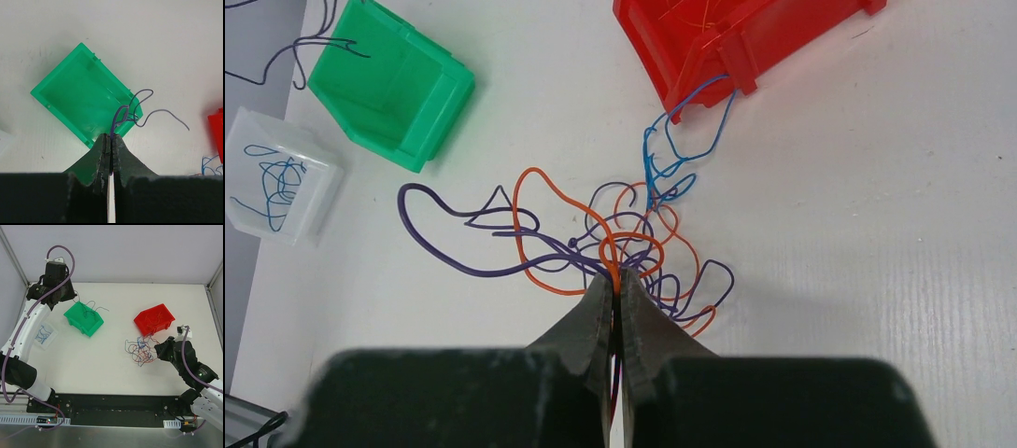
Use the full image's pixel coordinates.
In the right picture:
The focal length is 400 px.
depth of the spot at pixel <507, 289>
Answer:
~371mm
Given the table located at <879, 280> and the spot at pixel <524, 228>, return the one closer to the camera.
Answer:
the table located at <879, 280>
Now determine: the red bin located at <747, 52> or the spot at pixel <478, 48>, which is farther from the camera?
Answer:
the spot at pixel <478, 48>
